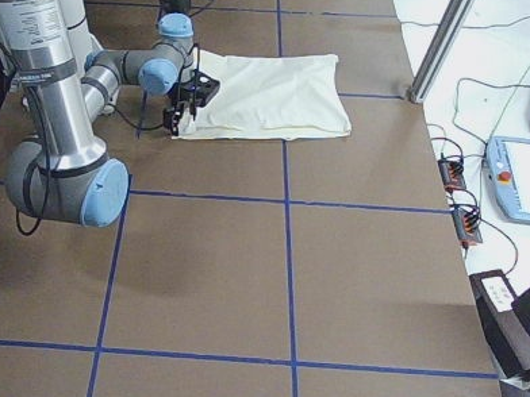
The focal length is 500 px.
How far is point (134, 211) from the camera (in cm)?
121.7
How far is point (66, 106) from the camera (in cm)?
74.4
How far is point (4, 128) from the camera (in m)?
1.367
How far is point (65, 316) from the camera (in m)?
1.061
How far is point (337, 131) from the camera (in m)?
1.362
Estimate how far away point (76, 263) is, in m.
1.132
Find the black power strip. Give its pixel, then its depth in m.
(467, 219), 1.282 m
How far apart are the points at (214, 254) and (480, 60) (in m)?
1.258
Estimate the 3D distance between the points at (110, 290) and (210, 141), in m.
0.498
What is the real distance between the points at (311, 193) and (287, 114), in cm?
27.6
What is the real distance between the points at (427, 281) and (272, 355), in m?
0.398
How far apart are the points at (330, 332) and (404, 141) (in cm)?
61.3
